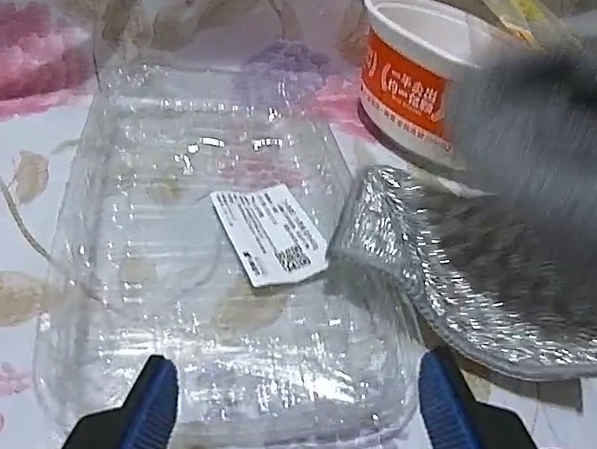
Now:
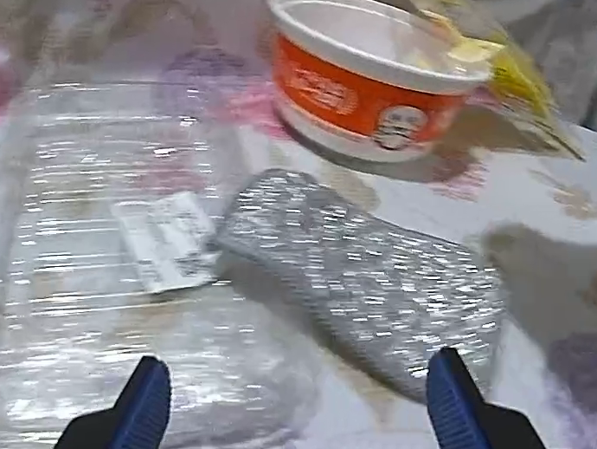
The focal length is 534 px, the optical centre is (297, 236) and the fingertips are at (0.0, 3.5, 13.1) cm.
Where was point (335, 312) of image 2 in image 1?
[444, 315]
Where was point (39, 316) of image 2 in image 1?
[133, 303]
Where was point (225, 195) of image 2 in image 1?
[318, 191]
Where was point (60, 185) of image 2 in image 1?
[149, 169]
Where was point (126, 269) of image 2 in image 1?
[227, 259]
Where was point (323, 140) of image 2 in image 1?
[408, 144]
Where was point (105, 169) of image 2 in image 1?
[194, 156]
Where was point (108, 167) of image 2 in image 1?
[197, 155]
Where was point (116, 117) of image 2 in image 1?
[203, 105]
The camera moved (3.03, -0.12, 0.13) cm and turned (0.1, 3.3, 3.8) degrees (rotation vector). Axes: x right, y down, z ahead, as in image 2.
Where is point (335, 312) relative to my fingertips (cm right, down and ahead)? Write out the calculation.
In image 1: (444, 315)
Lens distortion: small
Corrected for the turn = (444, 315) rotated by (-0.1, -3.3, -3.8) degrees = (416, 306)
Shift in x = 416 - 335 = 81 px
Pixels from centre = 416 - 297 = 119 px
Depth = (focal length * move right - pixels from centre * move ahead) / shift = (534 * 3.03 - 119 * 0.13) / 81 = (1618.02 - 15.47) / 81 = 1602.55 / 81 = 19.8 cm
Right of the camera = (x - centre x) * depth / focal length = (335 - 297) * 19.8 / 534 = 1.4 cm
Down from the camera = (y - centre y) * depth / focal length = (312 - 236) * 19.8 / 534 = 2.8 cm
From the fingertips = (right, down, depth) - fingertips = (1.4, 2.8, 19.8) - (0.0, 3.5, 13.1) = (1.4, -0.7, 6.7) cm
Between the fingers? no
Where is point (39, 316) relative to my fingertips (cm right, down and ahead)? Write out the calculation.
In image 1: (133, 303)
Lens distortion: too large to triangulate
Depth by eye: about 19.9 cm
Right of the camera: about -10.6 cm
Down from the camera: about 3.3 cm
From the fingertips = (right, down, depth) - fingertips = (-10.6, 3.3, 19.9) - (0.0, 3.5, 13.1) = (-10.6, -0.2, 6.8) cm
Between the fingers? no
